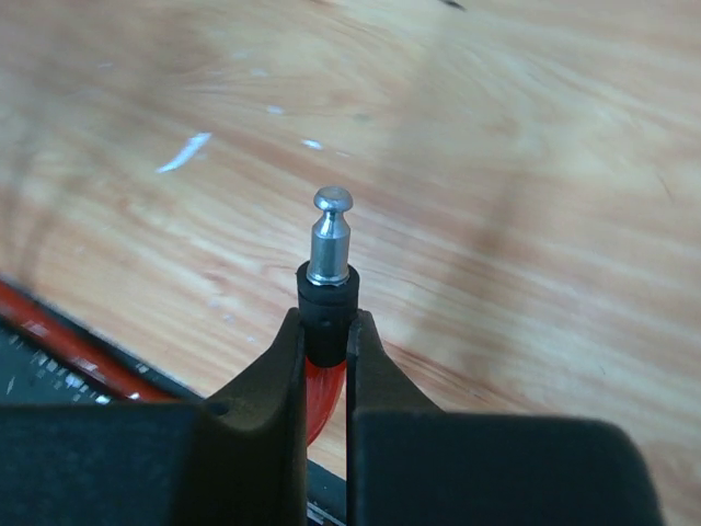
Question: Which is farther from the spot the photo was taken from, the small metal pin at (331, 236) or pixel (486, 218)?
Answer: pixel (486, 218)

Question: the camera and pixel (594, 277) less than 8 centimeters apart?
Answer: no

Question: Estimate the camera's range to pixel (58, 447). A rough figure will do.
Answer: 3 centimeters

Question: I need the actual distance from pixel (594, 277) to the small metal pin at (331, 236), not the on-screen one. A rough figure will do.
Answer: 12 centimeters

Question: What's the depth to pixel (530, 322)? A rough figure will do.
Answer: 19 centimeters

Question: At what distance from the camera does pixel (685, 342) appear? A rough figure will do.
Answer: 17 centimeters

